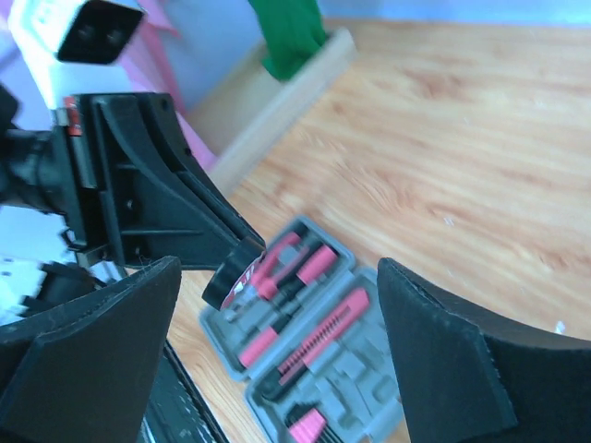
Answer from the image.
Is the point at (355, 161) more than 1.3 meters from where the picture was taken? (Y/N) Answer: N
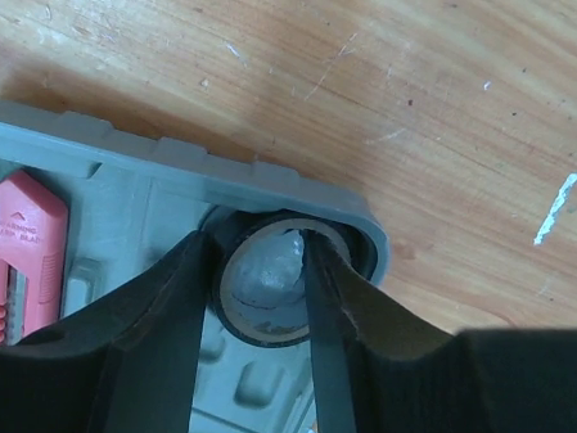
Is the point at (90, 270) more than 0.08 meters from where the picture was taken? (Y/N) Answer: Y
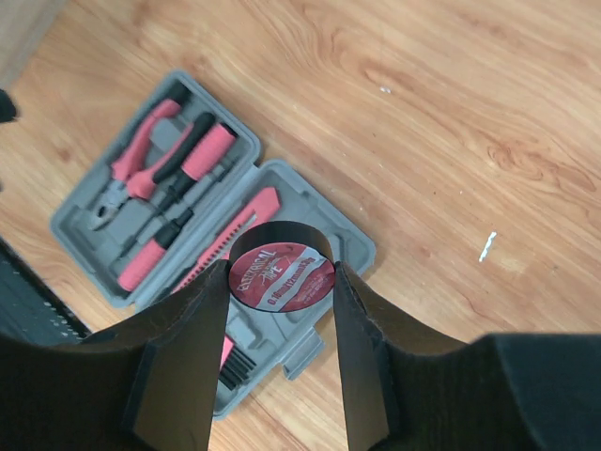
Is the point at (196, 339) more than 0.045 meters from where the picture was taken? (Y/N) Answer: Y
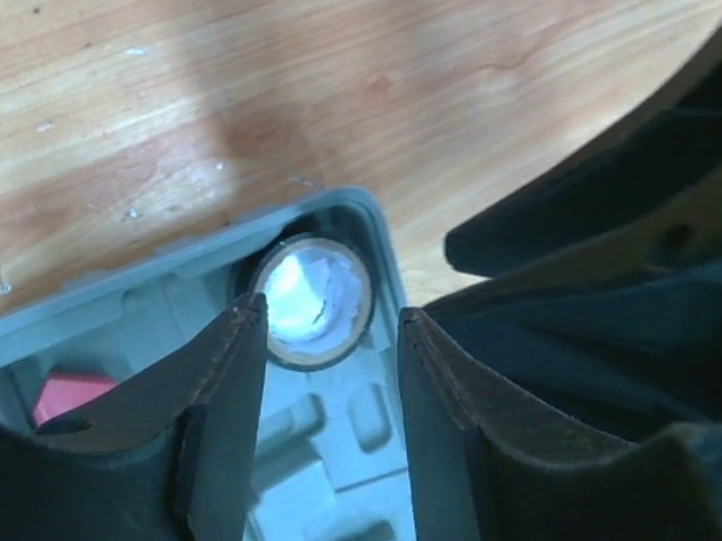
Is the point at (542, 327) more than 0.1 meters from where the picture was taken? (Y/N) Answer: Y
